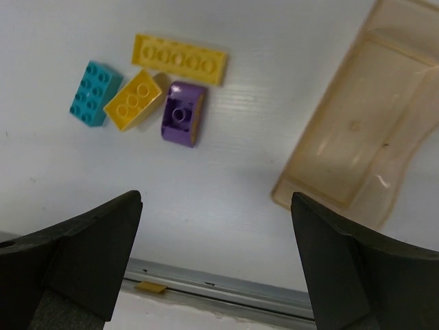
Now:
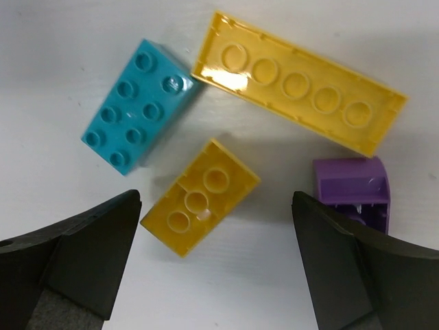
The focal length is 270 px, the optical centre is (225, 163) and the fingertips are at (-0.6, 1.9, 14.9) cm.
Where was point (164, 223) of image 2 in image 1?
[115, 111]
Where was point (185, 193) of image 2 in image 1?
[127, 96]
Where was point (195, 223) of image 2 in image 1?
[130, 112]
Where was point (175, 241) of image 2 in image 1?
[120, 122]
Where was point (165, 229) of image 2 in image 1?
[115, 115]
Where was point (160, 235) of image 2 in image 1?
[112, 118]
